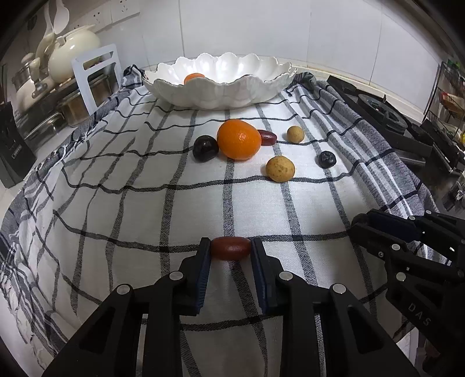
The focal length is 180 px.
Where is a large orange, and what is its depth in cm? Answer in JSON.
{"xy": [239, 140], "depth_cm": 16.4}
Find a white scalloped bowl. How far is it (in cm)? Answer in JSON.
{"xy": [233, 83], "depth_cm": 18.7}
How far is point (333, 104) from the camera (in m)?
0.23
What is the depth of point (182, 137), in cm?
21.7
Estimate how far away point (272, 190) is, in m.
0.16
